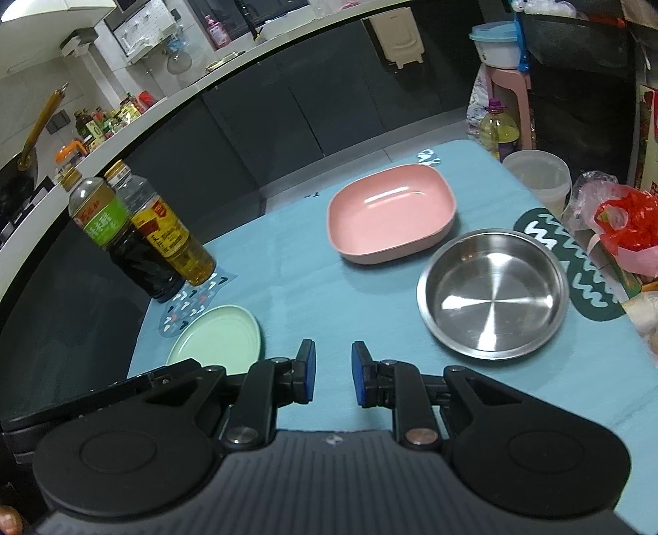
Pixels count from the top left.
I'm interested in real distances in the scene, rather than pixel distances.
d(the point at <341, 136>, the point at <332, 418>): 138.9 centimeters
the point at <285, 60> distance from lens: 107.8 centimeters
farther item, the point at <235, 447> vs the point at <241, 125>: the point at <241, 125>
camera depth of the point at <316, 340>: 27.1 centimeters
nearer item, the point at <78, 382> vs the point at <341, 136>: the point at <78, 382>
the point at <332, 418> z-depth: 21.6 centimeters
